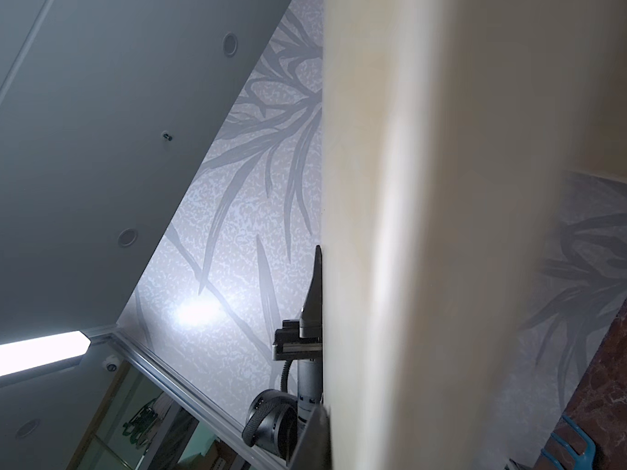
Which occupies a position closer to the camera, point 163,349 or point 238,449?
point 238,449

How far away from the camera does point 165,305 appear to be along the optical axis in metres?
0.81

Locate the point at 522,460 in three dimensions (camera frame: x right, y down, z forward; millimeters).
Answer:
(424, 424, 571)

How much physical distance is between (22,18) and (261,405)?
159.3 centimetres

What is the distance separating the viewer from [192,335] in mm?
784

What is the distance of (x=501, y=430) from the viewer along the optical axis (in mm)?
588

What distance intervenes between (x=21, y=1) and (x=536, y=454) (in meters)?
1.98

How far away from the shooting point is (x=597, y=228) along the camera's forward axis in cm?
57.4

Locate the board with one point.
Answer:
(415, 249)

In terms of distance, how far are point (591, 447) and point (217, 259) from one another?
783mm

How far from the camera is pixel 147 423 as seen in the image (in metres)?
2.12

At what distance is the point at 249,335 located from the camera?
0.75 meters

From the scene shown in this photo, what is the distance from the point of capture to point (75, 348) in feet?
2.24

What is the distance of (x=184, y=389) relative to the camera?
75.0 centimetres

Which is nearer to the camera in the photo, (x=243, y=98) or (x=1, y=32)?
(x=243, y=98)

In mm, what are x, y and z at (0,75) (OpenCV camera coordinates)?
(-1120, -537, 1253)

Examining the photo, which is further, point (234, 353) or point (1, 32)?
point (1, 32)

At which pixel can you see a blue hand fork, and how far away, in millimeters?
(581, 461), 413 millimeters

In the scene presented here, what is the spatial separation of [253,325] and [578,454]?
25.42 inches
